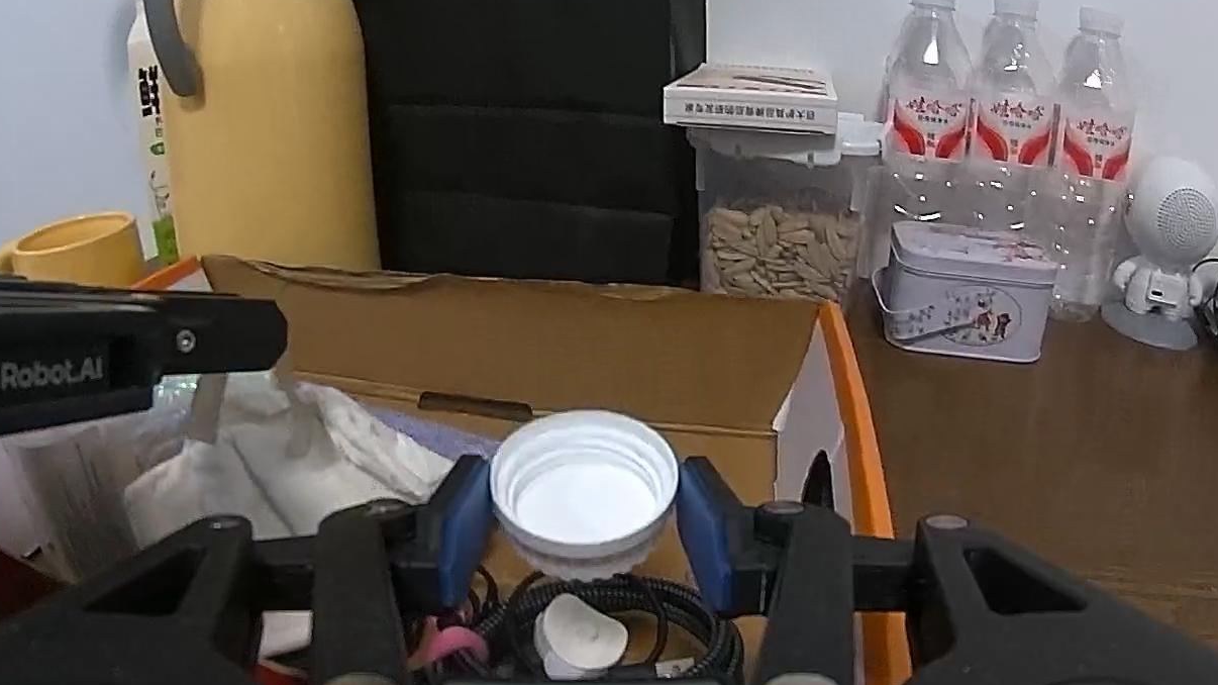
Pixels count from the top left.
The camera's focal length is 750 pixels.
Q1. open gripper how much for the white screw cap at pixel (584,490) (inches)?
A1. About 1.2 in, judging by the image.

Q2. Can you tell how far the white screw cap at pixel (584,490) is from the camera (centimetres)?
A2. Roughly 12.3 cm from the viewpoint.

